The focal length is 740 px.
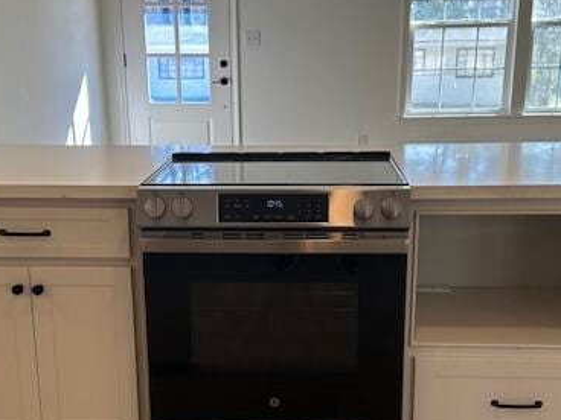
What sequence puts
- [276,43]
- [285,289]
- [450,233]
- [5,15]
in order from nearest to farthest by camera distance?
[285,289], [450,233], [5,15], [276,43]

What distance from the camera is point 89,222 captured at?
1.98 m

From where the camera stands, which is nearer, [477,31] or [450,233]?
[450,233]

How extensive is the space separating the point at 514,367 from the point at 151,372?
100 cm

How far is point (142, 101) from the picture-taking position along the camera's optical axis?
6.46 metres

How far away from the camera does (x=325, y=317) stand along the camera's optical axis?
1951 mm

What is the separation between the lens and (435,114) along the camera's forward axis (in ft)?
21.5

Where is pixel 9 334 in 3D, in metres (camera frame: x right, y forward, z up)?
(-0.76, 2.05, -0.35)

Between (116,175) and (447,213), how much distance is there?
91 centimetres

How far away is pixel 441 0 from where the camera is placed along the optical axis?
6.39 m

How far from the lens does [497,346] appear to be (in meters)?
2.03

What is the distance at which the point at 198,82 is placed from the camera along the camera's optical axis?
642cm

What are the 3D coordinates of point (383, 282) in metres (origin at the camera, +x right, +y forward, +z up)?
(0.26, 1.91, -0.19)

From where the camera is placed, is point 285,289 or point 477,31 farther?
point 477,31

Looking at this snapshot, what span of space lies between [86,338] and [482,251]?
50.6 inches

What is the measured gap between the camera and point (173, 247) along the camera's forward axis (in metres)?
1.90

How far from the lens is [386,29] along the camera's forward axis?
633cm

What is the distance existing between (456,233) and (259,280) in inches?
31.5

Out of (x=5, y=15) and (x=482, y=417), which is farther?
(x=5, y=15)

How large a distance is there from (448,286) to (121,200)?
44.3 inches

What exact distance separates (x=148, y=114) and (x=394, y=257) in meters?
4.90

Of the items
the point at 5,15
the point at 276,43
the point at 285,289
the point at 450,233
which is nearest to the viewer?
the point at 285,289

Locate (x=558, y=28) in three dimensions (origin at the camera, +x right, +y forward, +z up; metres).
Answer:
(2.34, 6.40, 1.53)
